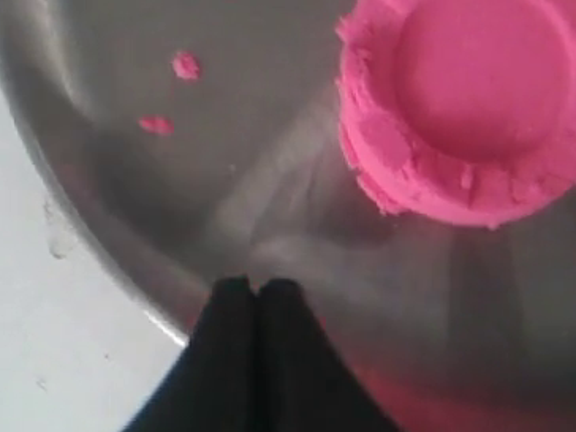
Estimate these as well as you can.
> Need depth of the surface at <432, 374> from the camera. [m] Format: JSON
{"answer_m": 0.200}
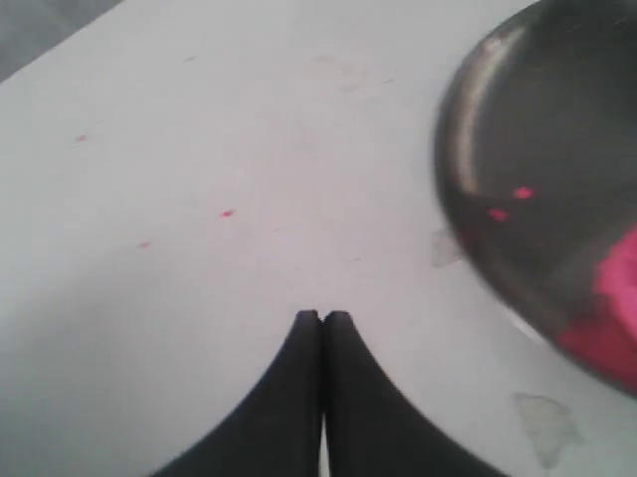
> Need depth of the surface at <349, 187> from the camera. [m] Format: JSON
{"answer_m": 0.305}
